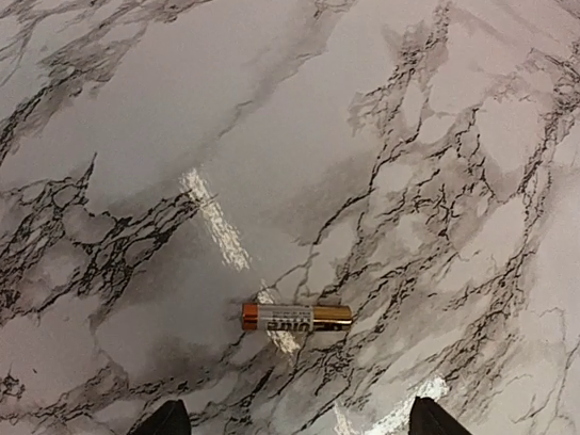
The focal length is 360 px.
The distance between the lens and the point at (122, 223) is 14.0 cm.
In camera coordinates, the point at (515, 223) has a depth of 16.7 cm.
The camera sees the point at (152, 398) at a depth of 12.7 cm.
Measured point to point, the point at (274, 26) and the point at (152, 398) are 18.4 cm apart.
